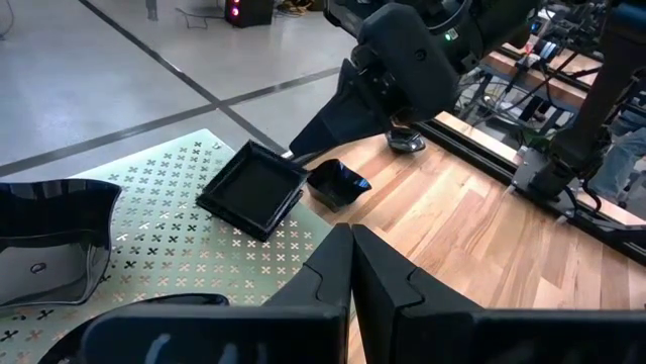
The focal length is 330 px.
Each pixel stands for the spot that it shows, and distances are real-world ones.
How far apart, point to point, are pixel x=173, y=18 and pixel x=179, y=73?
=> 44.8 in.
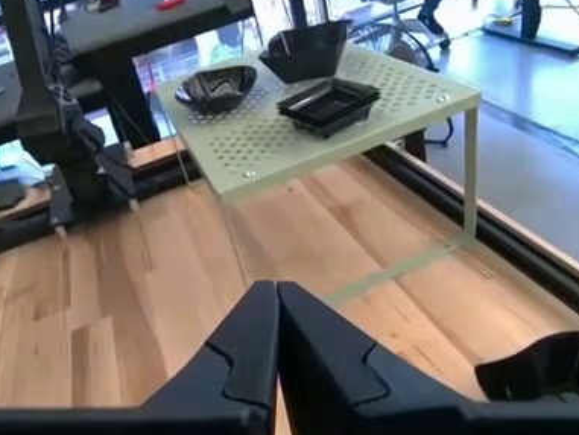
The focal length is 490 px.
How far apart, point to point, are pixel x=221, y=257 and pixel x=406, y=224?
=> 7.9 in.
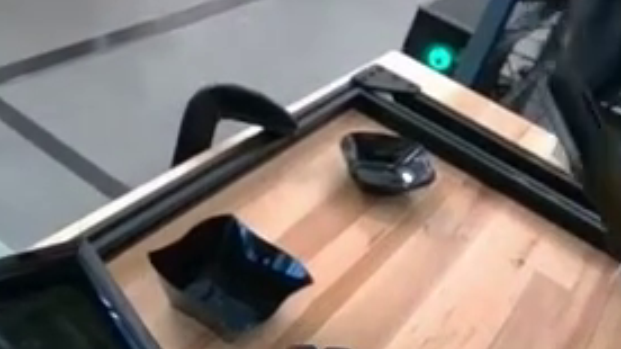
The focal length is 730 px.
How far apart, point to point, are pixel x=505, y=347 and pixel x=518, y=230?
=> 6.6 in.
